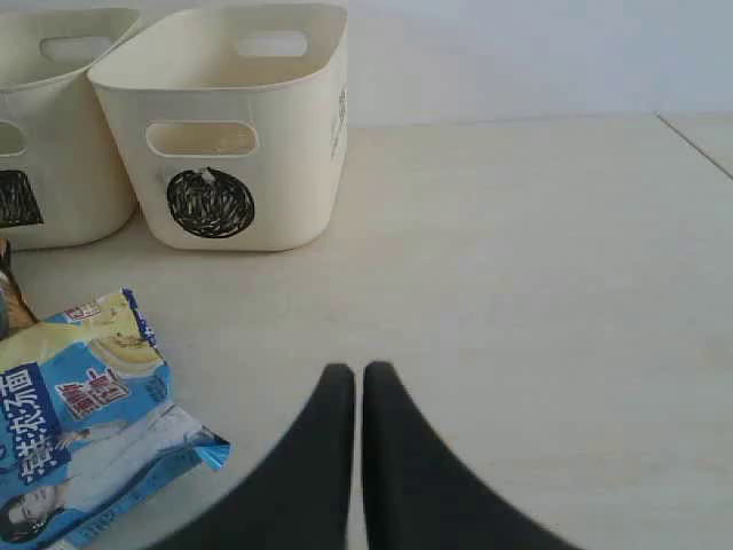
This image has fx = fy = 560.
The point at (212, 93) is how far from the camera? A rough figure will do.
Close to 37 cm.
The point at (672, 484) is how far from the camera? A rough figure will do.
Close to 29 cm.
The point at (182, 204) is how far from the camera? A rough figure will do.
Close to 44 cm.
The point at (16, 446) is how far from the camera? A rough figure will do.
Close to 28 cm.
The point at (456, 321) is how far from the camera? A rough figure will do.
Close to 40 cm.
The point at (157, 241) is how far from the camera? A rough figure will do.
Close to 50 cm.
